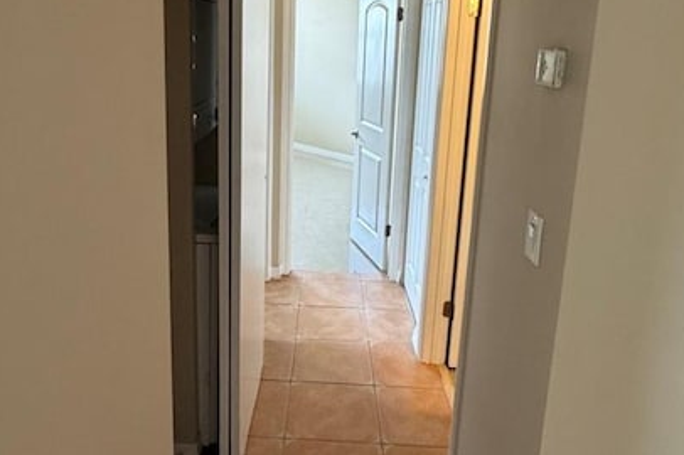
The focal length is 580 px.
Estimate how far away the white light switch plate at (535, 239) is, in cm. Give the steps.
Edge pixels: (536, 213), (532, 264)
Physical size ≈ 13.3 cm
Apparent size = √((536 − 532)² + (264 − 213)²) = 51 px
Distance = focal length × physical size ÷ apparent size = 580 × 13.3 ÷ 51 = 151.3 cm
